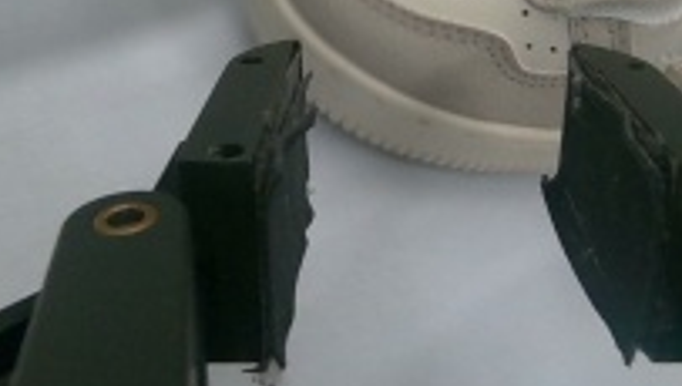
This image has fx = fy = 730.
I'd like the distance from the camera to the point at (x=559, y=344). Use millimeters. About 149 millimeters.
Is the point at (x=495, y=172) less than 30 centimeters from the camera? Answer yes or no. yes
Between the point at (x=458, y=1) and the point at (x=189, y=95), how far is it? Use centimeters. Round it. They're about 6 centimeters apart.
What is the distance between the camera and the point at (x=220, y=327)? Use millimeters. That's 84 millimeters.
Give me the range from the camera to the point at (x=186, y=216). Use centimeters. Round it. Depth: 8 centimeters.
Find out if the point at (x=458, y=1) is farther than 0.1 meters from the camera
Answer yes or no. yes
